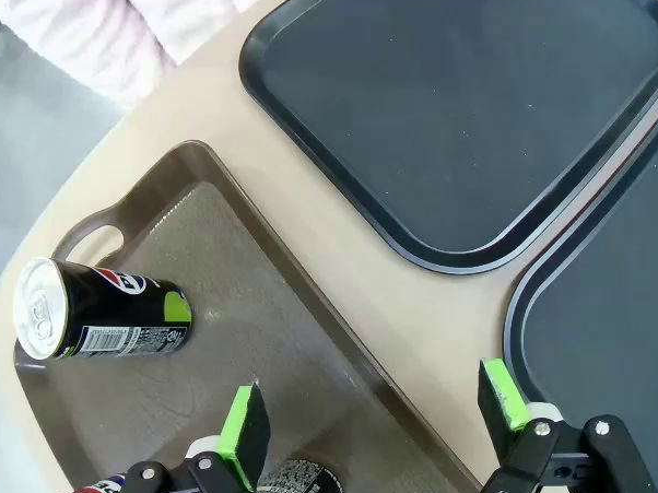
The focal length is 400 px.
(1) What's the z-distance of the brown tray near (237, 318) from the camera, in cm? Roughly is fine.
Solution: Close to 26 centimetres.
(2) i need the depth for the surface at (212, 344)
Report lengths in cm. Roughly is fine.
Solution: Its depth is about 26 centimetres.
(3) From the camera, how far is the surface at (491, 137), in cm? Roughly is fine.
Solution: Depth: 24 centimetres.
